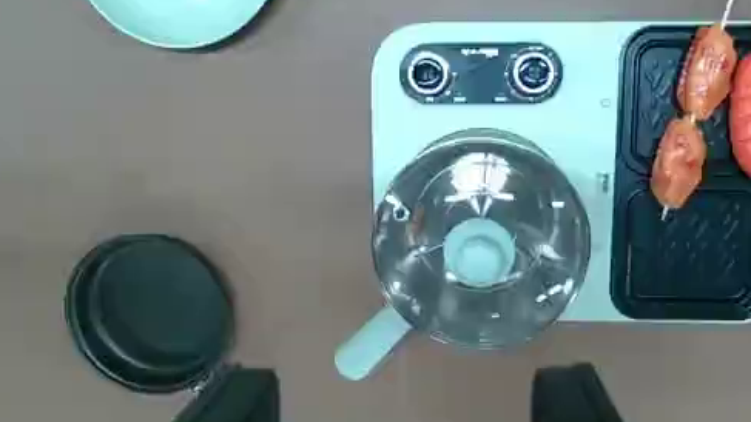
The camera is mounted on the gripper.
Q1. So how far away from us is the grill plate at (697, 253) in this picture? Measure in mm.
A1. Around 516 millimetres.

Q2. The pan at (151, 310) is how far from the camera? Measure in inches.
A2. Around 23.6 inches.

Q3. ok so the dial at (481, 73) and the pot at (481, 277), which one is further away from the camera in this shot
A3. The dial.

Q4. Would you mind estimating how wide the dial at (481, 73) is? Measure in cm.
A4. Around 5.1 centimetres.

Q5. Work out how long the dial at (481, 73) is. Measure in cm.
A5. Around 13.3 centimetres.

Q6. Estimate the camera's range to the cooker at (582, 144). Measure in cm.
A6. Around 50.2 centimetres.

